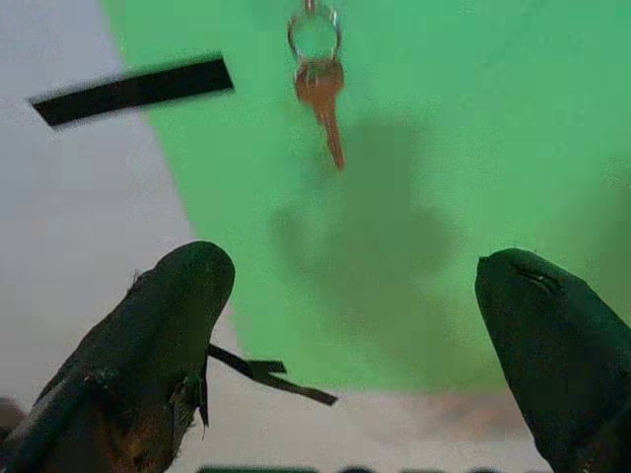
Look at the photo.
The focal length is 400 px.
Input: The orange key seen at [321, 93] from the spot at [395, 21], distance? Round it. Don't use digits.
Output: Four centimetres
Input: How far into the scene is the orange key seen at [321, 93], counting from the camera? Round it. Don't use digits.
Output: Eighteen centimetres
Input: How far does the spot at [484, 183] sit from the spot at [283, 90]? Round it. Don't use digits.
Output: Eleven centimetres
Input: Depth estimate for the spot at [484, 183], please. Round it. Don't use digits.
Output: Twenty-one centimetres
